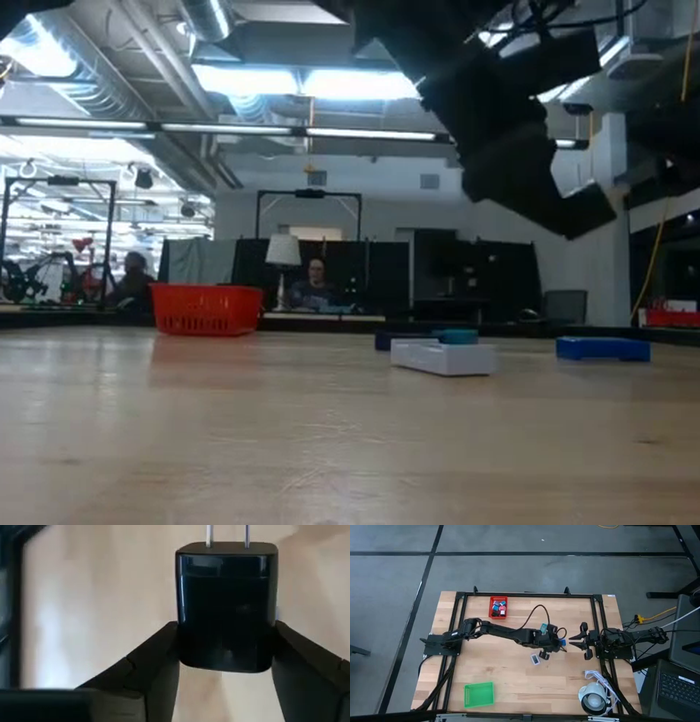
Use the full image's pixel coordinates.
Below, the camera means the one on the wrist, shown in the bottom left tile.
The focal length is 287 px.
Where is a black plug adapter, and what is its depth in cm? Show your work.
Position in the image: (226, 606)
Edges: (176, 582), (277, 588)
Span in pixels = sqrt((277 - 176)^2 + (588 - 582)^2) = 101 px
Actual span ≈ 3.2 cm
Distance = focal length * actual span / span in pixels = 287 * 3.2 / 101 = 9.1 cm
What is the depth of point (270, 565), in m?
0.08
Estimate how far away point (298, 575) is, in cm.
20.4
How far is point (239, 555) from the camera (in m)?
0.08
